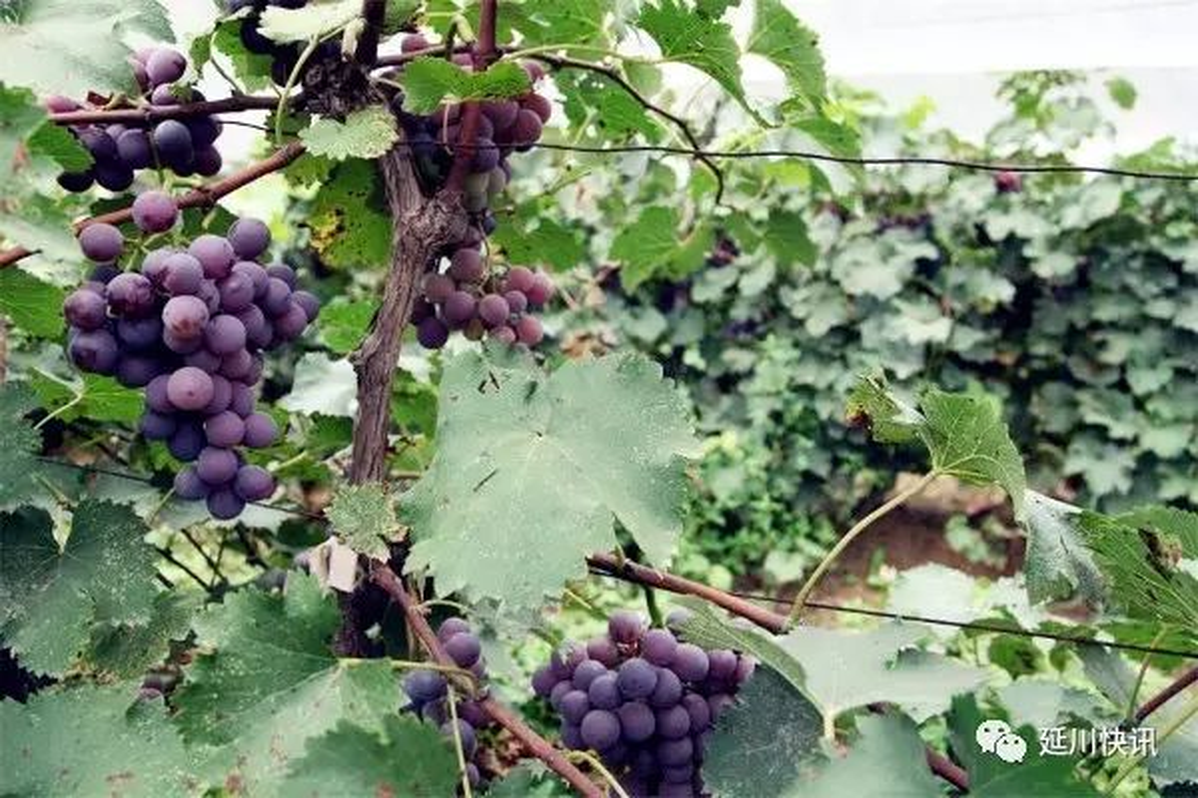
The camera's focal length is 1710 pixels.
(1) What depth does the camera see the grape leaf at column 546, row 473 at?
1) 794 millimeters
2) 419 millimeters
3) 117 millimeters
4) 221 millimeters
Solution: 1
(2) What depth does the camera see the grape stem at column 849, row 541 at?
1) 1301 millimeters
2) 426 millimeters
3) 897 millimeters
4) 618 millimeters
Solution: 3
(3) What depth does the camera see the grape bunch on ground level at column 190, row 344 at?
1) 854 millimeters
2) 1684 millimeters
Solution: 1
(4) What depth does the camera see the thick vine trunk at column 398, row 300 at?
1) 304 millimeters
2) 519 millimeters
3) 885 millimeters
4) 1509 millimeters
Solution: 3
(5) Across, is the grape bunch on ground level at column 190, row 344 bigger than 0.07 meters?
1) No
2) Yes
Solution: 2
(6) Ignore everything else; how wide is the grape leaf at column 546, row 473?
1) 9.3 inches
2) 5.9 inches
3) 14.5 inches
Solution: 2
